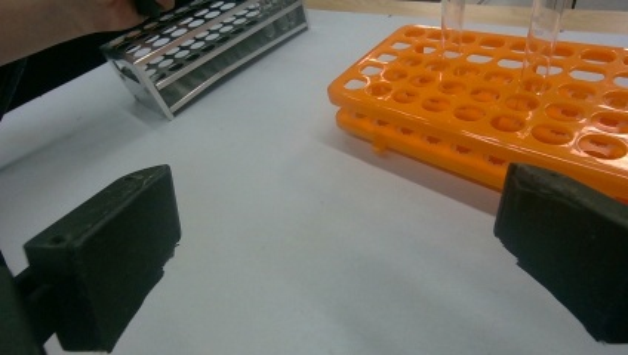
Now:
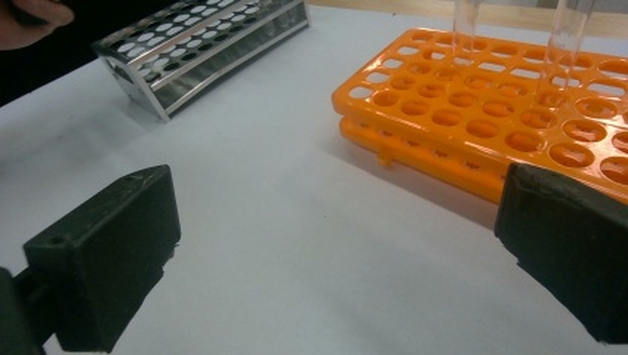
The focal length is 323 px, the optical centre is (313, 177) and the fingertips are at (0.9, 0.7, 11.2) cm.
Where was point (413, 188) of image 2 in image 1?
[407, 175]
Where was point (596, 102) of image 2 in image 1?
[576, 87]
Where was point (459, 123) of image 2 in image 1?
[448, 109]
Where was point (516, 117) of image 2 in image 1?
[501, 102]
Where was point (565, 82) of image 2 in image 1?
[546, 70]
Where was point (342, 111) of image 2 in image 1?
[338, 102]
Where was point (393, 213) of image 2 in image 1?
[387, 198]
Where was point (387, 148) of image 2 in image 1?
[381, 137]
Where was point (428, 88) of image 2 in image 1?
[419, 78]
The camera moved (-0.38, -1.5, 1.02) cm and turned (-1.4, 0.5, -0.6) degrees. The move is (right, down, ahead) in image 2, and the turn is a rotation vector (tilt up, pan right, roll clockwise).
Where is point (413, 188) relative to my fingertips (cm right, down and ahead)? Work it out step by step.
Match in image 1: (407, 175)
Lens distortion: small
Without the rotation = (407, 175) rotated by (1.4, -0.5, 0.6) degrees = (404, 168)
Parallax in y = 168 - 188 = -20 px
Pixels from centre = 168 - 177 = -9 px
Depth = (focal length · move down - pixels from centre · move ahead) / parallax = (323 · (-1.5) - (-9) · 1.02) / (-20) = (-484.5 - (-9.18)) / (-20) = -475.32 / (-20) = 23.8 cm
Right of the camera = (x - centre x) · depth / focal length = (413 - 313) · 23.8 / 323 = 7.4 cm
Down from the camera = (y - centre y) · depth / focal length = (188 - 177) · 23.8 / 323 = 0.8 cm
From the fingertips = (right, down, depth) - fingertips = (7.4, 0.8, 23.8) - (0.9, 0.7, 11.2) = (6.5, 0.1, 12.6) cm
Between the fingers? no
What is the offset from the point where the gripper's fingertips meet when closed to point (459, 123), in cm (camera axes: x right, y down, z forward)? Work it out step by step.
Match in image 1: (448, 109)
Lens distortion: small
Without the rotation = (448, 109) rotated by (1.4, -0.5, 0.6) degrees = (446, 102)
Parallax in y = 102 - 123 = -21 px
Pixels from centre = 102 - 177 = -75 px
Depth = (focal length · move down - pixels from centre · move ahead) / parallax = (323 · (-1.5) - (-75) · 1.02) / (-21) = (-484.5 - (-76.5)) / (-21) = -408 / (-21) = 19.4 cm
Right of the camera = (x - centre x) · depth / focal length = (459 - 313) · 19.4 / 323 = 8.8 cm
Down from the camera = (y - centre y) · depth / focal length = (123 - 177) · 19.4 / 323 = -3.2 cm
From the fingertips = (right, down, depth) - fingertips = (8.8, -3.2, 19.4) - (0.9, 0.7, 11.2) = (7.9, -3.9, 8.2) cm
Between the fingers? no
